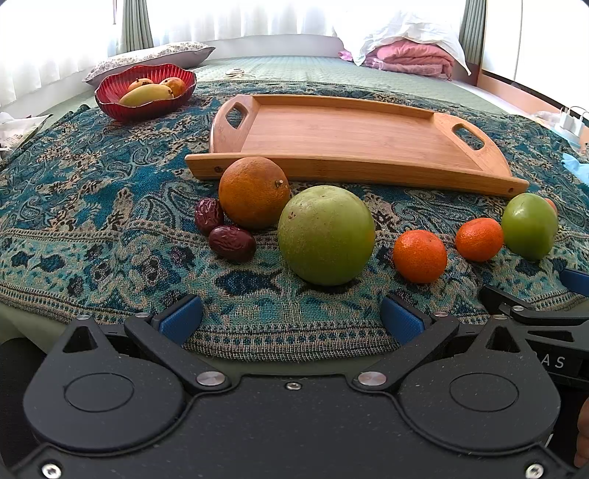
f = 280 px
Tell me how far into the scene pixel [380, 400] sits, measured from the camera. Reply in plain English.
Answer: The depth is 0.051 m.
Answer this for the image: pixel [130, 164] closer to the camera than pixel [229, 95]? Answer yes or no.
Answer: Yes.
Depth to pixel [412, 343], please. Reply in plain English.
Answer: I'd estimate 0.074 m.
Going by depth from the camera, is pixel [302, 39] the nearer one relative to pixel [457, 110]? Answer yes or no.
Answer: No.
